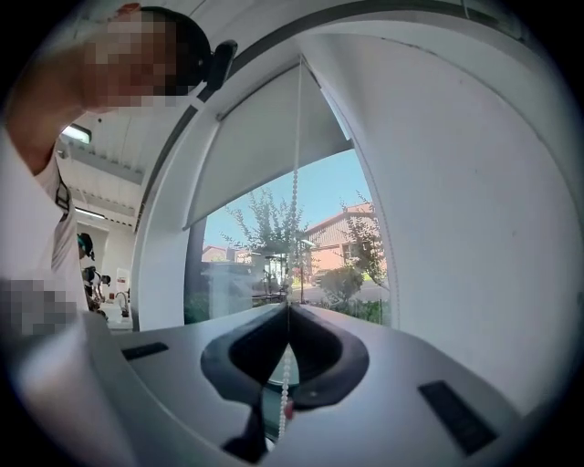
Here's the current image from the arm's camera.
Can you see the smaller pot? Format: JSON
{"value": false}
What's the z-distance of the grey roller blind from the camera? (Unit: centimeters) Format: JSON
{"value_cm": 37.3}
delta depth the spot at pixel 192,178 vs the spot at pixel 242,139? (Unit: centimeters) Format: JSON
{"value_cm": 16.1}
